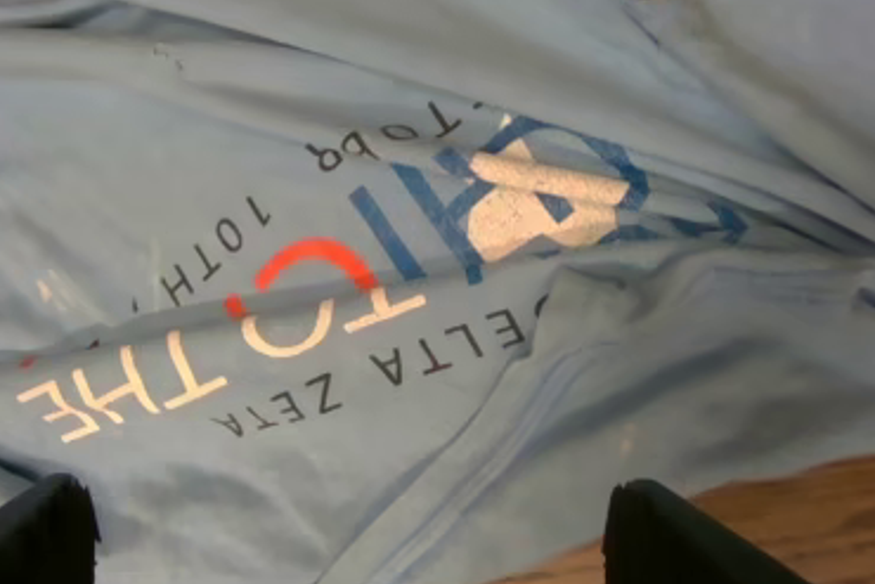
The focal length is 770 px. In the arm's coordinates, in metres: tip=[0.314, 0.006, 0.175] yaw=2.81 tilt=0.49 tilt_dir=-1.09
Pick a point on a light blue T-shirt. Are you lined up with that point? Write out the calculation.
Light blue T-shirt: at (315, 225)
Where the gripper would land: (541, 289)
Offset right in the image: about -0.087 m
Offset up in the image: about 0.019 m
Image right, in the arm's axes = (cos(yaw), sin(yaw)) = (cos(2.81), sin(2.81)) = (-0.946, 0.326)
Image up, in the arm's axes = (-sin(yaw), cos(yaw)) = (-0.326, -0.946)
Move = offset right * image right + offset up * image up = -0.087 * (-0.946, 0.326) + 0.019 * (-0.326, -0.946) = (0.076, -0.046) m
Goal = tip + move = (0.314, 0.006) + (0.076, -0.046) = (0.390, -0.040) m
Distance to move = sqrt(0.076^2 + (-0.046)^2) = 0.089 m
Lined up (within 0.02 m)? 0.089 >= 0.02, so no
